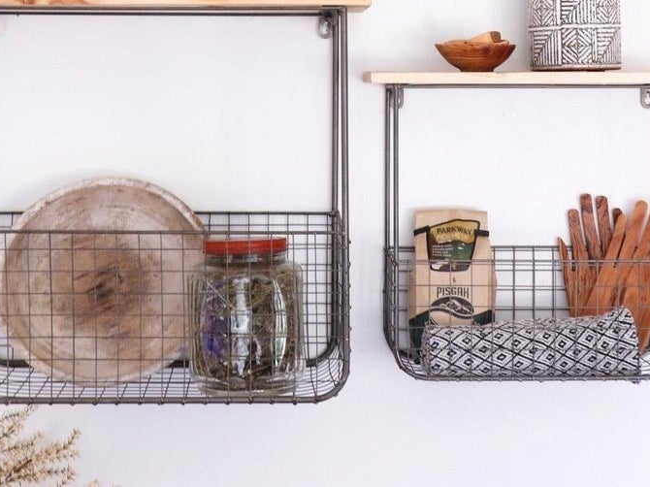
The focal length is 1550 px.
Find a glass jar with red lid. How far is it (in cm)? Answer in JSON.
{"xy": [246, 316], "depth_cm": 169.4}
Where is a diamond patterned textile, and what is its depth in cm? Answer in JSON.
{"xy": [536, 347], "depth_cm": 172.1}
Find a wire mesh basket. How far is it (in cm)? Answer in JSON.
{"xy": [116, 373], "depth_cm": 177.0}
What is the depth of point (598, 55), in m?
1.73
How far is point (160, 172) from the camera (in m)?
1.82
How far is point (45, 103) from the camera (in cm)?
181.8
